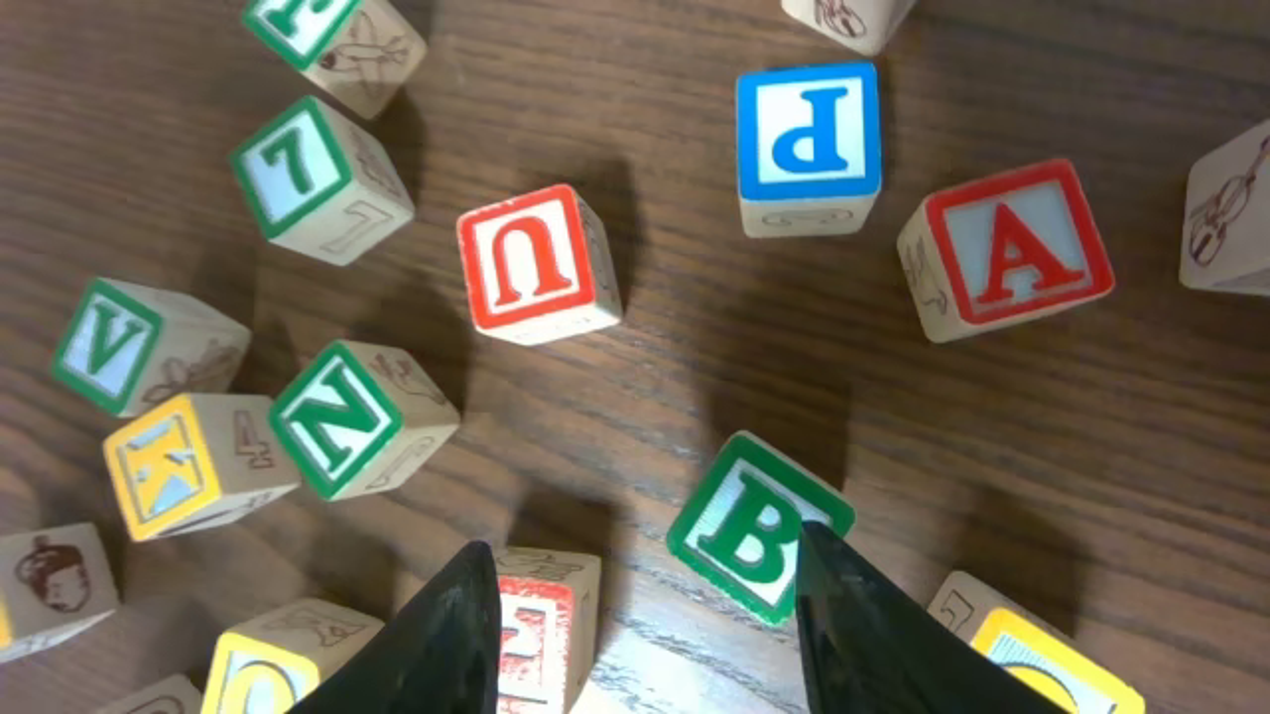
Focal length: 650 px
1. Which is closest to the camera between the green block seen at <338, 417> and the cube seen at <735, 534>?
The cube, I think.
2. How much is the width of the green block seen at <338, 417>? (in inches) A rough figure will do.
About 1 inch, judging by the image.
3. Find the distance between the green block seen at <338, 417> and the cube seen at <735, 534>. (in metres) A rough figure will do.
approx 0.10 metres
